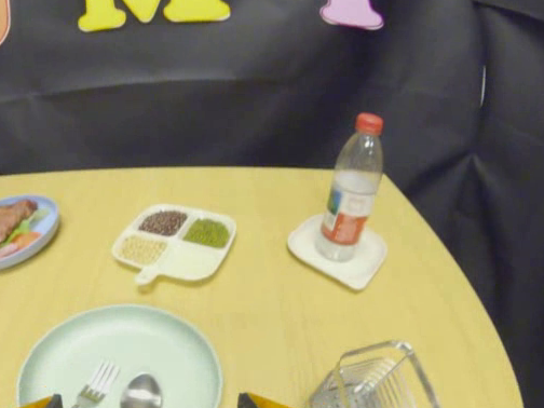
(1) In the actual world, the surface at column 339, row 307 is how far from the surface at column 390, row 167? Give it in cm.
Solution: 63.3cm
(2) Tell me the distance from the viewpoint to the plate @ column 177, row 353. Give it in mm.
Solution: 315mm
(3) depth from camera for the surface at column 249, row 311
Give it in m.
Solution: 0.394m
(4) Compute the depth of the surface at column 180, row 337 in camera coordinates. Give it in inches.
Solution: 12.9in
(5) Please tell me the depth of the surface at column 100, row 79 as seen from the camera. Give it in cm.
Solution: 68.8cm
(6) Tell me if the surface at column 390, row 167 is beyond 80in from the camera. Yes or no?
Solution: no
